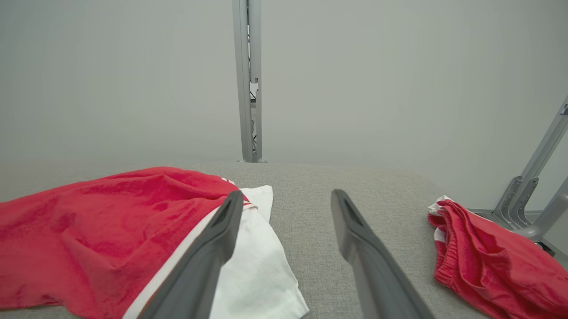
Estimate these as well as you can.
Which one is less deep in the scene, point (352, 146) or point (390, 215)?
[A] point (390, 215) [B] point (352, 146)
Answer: [A] point (390, 215)
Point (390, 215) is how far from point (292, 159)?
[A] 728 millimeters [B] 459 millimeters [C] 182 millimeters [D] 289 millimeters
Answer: [B] 459 millimeters
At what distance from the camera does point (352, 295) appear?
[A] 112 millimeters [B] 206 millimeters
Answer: [B] 206 millimeters
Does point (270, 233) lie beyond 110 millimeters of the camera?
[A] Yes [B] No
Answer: [A] Yes
